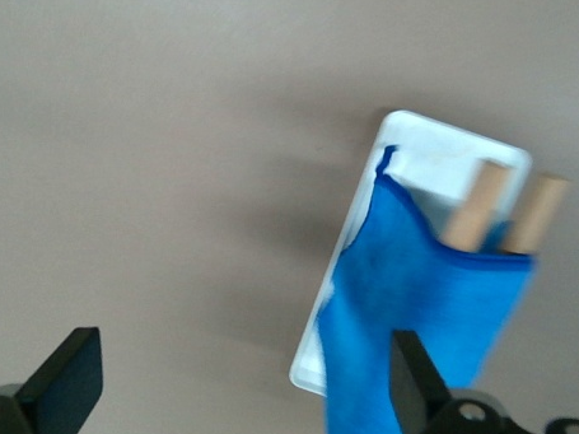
Operator: What three-part shift, in the hand's frame, reaches the rods located at (476, 208)?
Robot: right: 10.7 cm, up: 3.9 cm and forward: 7.6 cm
Operator: Estimate the straight-line distance from the gripper tips to the white tray located at (437, 136).
Robot: 25.2 cm
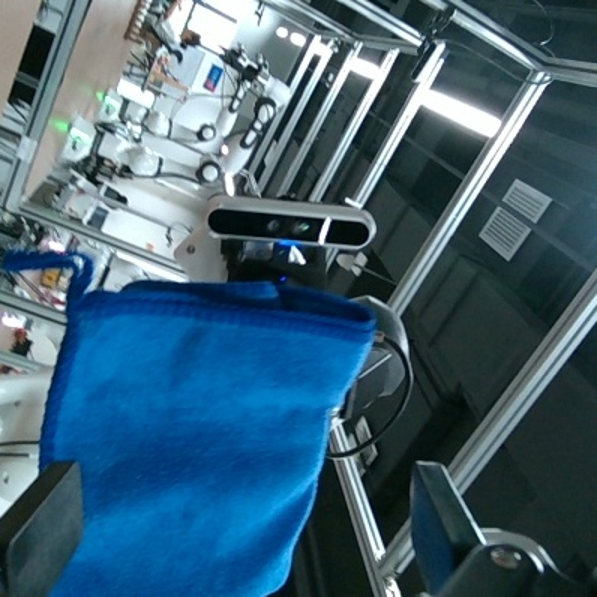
Operator: What three-part shift, in the hand's frame, reaches the hanging cloth located at (198, 453)?
Robot: left: 1.8 cm, up: 0.1 cm and forward: 3.1 cm
